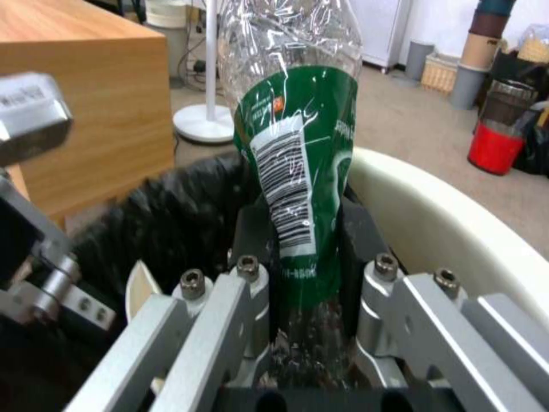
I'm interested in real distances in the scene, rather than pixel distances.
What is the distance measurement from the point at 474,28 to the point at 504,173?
117.9cm

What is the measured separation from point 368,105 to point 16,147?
1.974 meters

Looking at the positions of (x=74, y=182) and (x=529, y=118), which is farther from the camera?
(x=529, y=118)

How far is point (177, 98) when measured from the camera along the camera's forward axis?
149.2cm

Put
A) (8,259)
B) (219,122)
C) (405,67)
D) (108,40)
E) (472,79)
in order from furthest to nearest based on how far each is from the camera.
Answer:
(405,67) > (472,79) > (219,122) > (108,40) > (8,259)

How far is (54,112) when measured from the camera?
0.537 ft

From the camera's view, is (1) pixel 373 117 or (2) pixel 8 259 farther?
(1) pixel 373 117

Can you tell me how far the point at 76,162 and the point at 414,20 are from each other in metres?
3.161

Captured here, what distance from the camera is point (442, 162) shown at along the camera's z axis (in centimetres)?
137.9

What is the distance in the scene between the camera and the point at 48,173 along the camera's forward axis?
1.659 ft

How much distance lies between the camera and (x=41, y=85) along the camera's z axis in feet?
0.531

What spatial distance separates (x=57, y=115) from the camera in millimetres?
164

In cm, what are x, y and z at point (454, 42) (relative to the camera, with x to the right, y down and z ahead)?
(170.2, -117.7, 262.4)

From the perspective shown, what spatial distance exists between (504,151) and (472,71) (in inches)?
40.35

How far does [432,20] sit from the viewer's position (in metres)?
2.685

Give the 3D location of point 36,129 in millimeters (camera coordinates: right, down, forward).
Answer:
(-136, -33, 156)

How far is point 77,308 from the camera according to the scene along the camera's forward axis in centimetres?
15.5

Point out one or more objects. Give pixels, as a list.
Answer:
- bottle (297, 171)
